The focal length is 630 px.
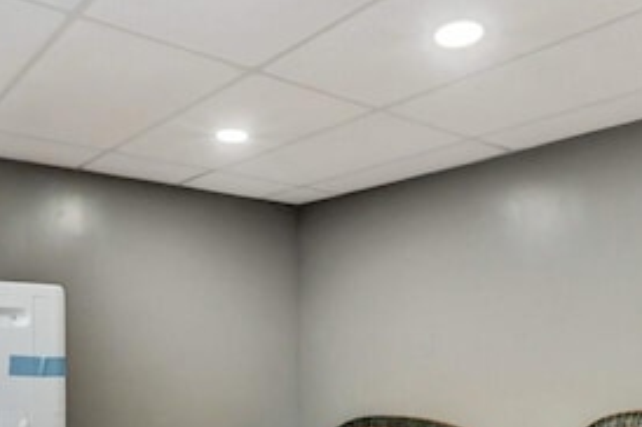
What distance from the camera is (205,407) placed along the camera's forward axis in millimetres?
3918

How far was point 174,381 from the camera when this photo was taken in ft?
12.5

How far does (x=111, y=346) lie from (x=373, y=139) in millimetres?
1908

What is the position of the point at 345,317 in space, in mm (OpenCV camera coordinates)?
(151, 711, 4188)

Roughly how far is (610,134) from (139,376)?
110 inches

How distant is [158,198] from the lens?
3910 mm

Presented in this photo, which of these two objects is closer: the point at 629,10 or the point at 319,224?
the point at 629,10

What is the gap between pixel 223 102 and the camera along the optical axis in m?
2.52

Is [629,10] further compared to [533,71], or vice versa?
[533,71]

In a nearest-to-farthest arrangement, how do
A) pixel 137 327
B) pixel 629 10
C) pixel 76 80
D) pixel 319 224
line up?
pixel 629 10
pixel 76 80
pixel 137 327
pixel 319 224

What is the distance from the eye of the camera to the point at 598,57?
87.5 inches

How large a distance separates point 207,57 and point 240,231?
7.44 feet

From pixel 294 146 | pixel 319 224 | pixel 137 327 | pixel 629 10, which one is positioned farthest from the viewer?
pixel 319 224

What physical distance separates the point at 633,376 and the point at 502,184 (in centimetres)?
114

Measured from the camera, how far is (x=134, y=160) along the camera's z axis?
3.36 meters

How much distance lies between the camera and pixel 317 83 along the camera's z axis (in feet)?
7.73

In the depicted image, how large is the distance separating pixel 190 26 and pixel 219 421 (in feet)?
9.21

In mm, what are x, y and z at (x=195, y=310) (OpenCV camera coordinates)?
(-816, 637, 3981)

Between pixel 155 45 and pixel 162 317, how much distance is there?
218cm

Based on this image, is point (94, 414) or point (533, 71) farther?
point (94, 414)

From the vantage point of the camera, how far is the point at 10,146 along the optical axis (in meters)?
3.08

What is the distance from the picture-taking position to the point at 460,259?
3.56 meters

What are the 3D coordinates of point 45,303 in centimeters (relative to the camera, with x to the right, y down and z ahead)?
(-70, 23, 155)
